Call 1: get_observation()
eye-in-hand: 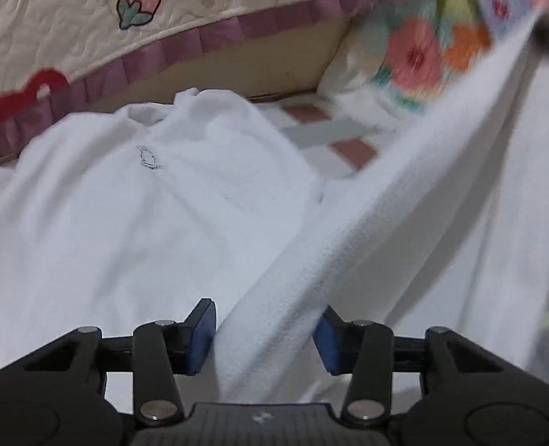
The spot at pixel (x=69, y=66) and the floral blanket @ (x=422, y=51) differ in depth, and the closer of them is the spot at pixel (x=69, y=66).
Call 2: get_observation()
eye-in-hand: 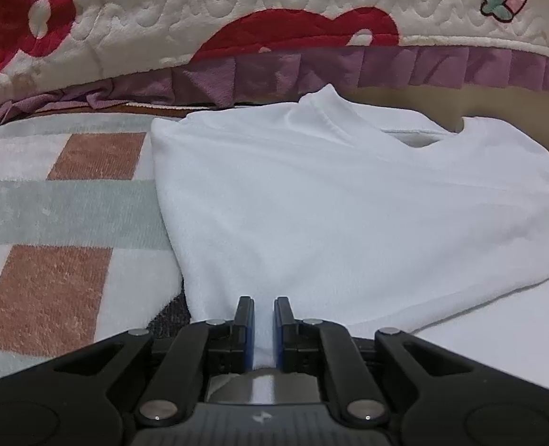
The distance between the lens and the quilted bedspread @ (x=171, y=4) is 253 millimeters.
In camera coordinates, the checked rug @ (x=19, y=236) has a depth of 181 millimeters.
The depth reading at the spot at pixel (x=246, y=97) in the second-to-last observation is 571 millimeters.
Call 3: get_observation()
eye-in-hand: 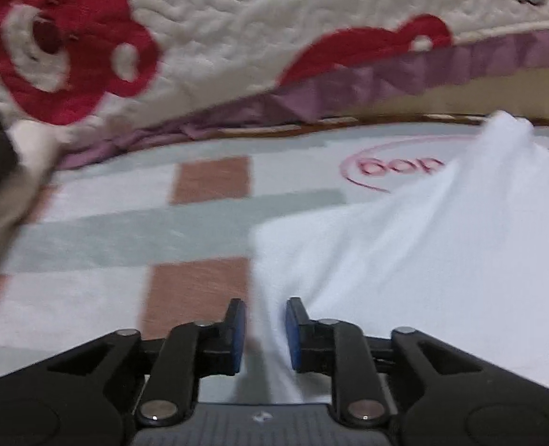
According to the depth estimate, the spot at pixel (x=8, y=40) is 267 millimeters from the camera.
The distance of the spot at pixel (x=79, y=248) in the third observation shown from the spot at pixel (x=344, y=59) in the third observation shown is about 303 millimeters.
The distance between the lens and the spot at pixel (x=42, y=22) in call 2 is 237 millimeters.
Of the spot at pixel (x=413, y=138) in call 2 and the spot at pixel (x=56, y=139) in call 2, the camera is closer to the spot at pixel (x=56, y=139) in call 2.
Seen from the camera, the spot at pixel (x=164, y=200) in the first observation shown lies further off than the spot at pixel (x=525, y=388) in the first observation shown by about 292 millimeters.
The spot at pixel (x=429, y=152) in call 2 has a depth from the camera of 308 millimeters.
